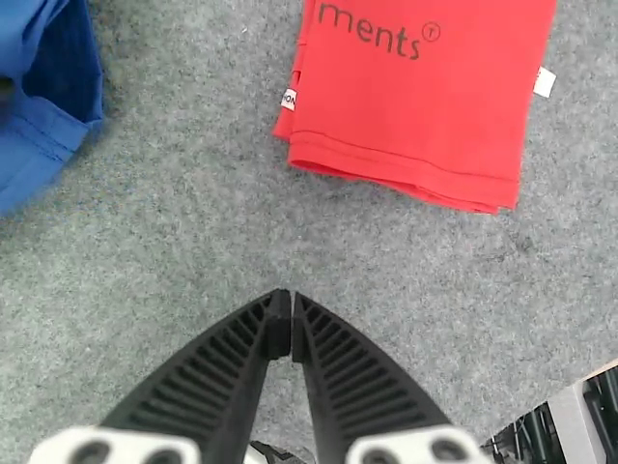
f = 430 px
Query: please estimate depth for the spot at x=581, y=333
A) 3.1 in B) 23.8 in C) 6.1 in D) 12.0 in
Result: D)
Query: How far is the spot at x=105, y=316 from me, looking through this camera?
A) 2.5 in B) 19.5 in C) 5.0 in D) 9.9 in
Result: D)
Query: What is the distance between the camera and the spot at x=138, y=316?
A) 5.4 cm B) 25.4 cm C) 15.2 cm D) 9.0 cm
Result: B)
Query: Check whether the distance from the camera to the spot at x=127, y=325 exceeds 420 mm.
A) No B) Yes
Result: A)
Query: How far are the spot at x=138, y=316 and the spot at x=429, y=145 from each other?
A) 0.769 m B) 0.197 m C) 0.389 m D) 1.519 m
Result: B)
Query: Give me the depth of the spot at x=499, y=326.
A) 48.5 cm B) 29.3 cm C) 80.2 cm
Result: B)
